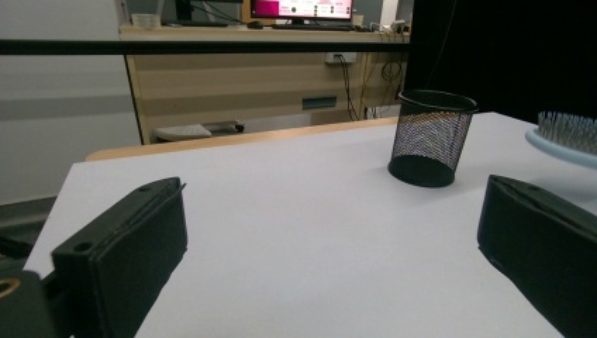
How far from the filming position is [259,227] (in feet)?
0.932

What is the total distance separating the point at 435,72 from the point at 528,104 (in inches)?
16.29

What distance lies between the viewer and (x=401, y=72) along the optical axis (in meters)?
1.825

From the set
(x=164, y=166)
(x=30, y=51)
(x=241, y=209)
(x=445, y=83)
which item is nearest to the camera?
(x=241, y=209)

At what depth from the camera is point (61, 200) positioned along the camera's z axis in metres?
0.310

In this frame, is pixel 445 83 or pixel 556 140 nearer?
pixel 556 140

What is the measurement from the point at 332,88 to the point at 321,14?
1.574ft

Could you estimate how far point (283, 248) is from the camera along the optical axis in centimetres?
25.9

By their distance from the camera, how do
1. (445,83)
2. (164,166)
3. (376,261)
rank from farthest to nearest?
(445,83) → (164,166) → (376,261)

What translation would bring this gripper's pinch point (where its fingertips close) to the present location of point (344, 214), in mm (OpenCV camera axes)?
(36, 39, 195)

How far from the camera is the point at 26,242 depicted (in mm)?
1107

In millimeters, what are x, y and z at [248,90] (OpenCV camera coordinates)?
(-250, -386, 1505)

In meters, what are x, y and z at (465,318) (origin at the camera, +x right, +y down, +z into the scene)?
(0.111, 0.100, 0.202)

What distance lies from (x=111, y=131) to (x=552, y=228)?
1498 mm

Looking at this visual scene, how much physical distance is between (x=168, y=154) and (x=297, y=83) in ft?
4.133

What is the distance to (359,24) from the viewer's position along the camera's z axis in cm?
198.9

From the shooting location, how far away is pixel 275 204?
12.58 inches

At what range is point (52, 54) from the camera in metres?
0.872

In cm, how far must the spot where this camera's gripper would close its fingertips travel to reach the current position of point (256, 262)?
15.2

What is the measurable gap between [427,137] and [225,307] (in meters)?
0.269

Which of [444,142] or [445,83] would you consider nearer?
[444,142]

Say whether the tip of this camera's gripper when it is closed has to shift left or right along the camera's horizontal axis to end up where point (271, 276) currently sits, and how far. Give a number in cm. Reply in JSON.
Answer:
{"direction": "left", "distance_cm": 3.1}

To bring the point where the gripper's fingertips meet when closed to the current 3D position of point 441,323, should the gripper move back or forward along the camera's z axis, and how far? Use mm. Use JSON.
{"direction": "forward", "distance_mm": 85}

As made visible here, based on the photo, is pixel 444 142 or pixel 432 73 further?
pixel 432 73

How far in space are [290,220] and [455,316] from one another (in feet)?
0.507

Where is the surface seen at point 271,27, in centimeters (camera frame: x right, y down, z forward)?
(-15.5, -78.1, 167.8)

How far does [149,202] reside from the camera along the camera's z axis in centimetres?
7.5
